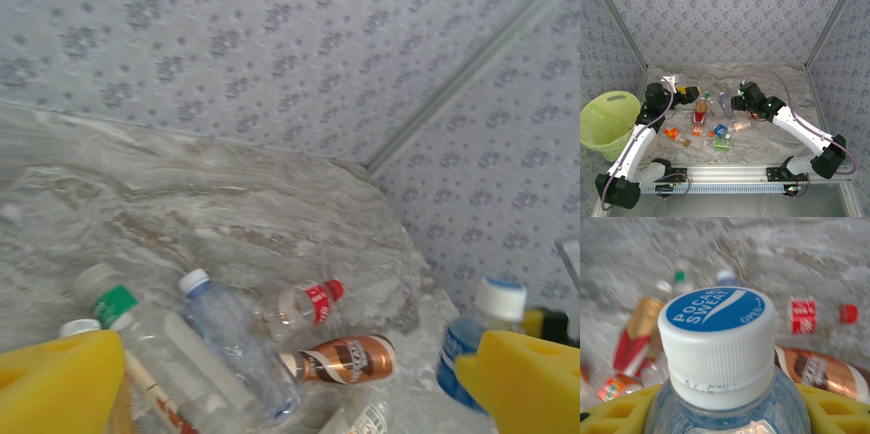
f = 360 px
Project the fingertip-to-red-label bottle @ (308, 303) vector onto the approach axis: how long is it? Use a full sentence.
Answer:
The red-label bottle @ (308, 303) lies ahead of the gripper tips, along the gripper axis, by 0.284 m.
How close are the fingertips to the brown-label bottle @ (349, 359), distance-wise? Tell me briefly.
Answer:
Distance from the fingertips to the brown-label bottle @ (349, 359): 0.368 m.
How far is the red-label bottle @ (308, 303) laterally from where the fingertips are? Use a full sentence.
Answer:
Seen from the wrist camera, the red-label bottle @ (308, 303) is offset from the fingertips by 0.013 m right.
